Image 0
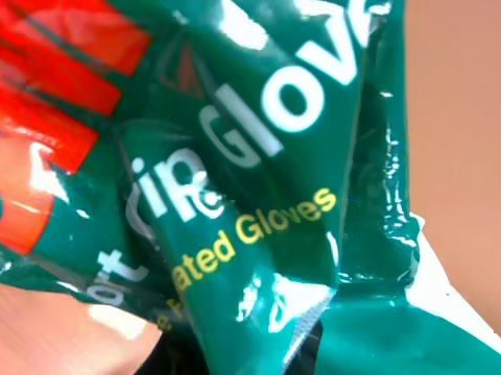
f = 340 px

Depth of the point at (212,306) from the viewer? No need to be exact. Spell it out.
six centimetres
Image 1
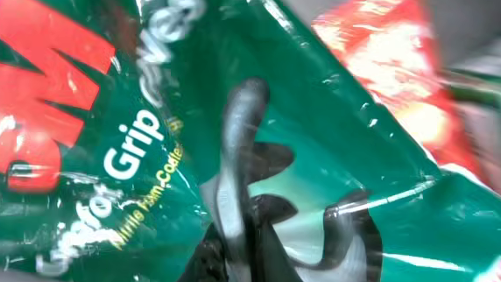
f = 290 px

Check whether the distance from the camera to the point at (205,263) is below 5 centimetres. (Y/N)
N
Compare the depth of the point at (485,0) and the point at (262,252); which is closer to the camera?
the point at (262,252)
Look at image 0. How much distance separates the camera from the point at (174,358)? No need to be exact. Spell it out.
six centimetres
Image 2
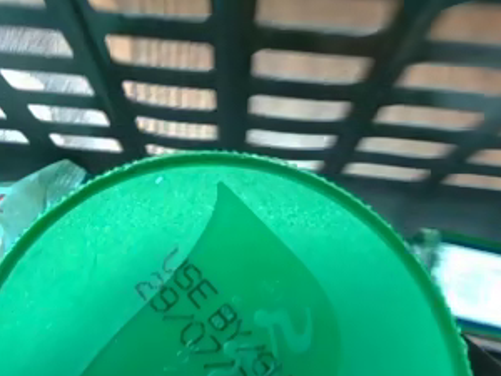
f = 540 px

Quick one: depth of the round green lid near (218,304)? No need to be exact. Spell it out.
seven centimetres
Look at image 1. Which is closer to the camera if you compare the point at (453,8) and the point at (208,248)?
the point at (208,248)
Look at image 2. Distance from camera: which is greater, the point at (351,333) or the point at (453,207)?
the point at (453,207)
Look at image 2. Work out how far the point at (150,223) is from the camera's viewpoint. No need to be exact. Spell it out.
eight centimetres
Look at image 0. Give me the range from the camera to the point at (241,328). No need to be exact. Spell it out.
six centimetres
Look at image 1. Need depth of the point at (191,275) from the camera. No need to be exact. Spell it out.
six centimetres
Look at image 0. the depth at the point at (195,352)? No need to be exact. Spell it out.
seven centimetres
